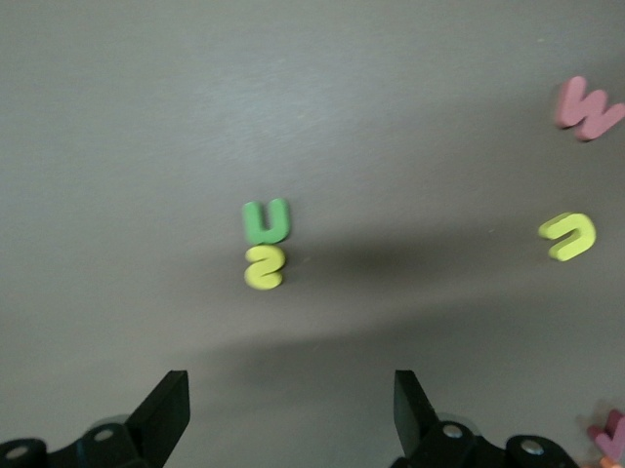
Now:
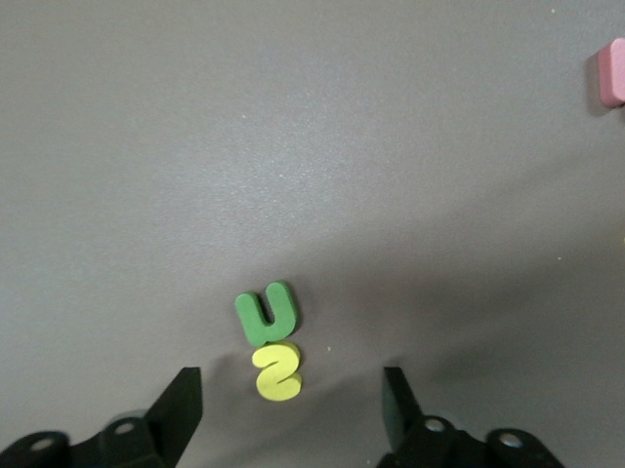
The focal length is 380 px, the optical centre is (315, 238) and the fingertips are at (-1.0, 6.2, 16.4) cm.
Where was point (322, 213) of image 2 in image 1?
[326, 154]
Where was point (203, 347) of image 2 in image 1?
[208, 238]
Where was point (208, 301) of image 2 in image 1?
[220, 202]
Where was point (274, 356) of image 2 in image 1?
[264, 255]
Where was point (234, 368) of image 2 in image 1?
[230, 258]
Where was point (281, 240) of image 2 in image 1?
[290, 167]
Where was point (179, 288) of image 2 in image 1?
[197, 187]
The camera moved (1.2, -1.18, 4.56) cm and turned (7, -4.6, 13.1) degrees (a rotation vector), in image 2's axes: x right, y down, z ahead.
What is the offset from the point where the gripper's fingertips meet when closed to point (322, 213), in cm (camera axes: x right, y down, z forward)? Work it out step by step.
Match in image 1: (326, 154)
Lens distortion: small
Corrected for the turn = (326, 154) rotated by (-7, 4.6, -13.1) degrees = (342, 197)
Disparity in x = 342 - 322 = 20 px
Pixels from centre = 342 - 315 = 27 px
Depth = (focal length × move right - pixels from centre × move ahead) / disparity = (380 × 1.2 - 27 × 4.56) / 20 = (456 - 123.12) / 20 = 332.88 / 20 = 16.6 cm
Right of the camera = (x - centre x) × depth / focal length = (322 - 315) × 16.6 / 380 = 0.3 cm
Down from the camera = (y - centre y) × depth / focal length = (213 - 238) × 16.6 / 380 = -1.1 cm
Offset = (right, down, depth) - fingertips = (0.3, -1.1, 16.6) - (-1.0, 6.2, 16.4) = (1.3, -7.3, 0.2) cm
Would the fingertips close on that exact spot? no
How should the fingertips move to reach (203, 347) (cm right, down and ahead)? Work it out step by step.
Match in image 1: (208, 238)
Lens distortion: small
Corrected for the turn = (208, 238) rotated by (-7, 4.6, -13.1) degrees = (247, 305)
Disparity in x = 247 - 203 = 44 px
Pixels from centre = 247 - 315 = -68 px
Depth = (focal length × move right - pixels from centre × move ahead) / disparity = (380 × 1.2 - (-68) × 4.56) / 44 = (456 - (-310.08)) / 44 = 766.08 / 44 = 17.4 cm
Right of the camera = (x - centre x) × depth / focal length = (203 - 315) × 17.4 / 380 = -5.1 cm
Down from the camera = (y - centre y) × depth / focal length = (347 - 238) × 17.4 / 380 = 5.0 cm
Offset = (right, down, depth) - fingertips = (-5.1, 5.0, 17.4) - (-1.0, 6.2, 16.4) = (-4.1, -1.2, 1.0) cm
Would the fingertips close on that exact spot? maybe
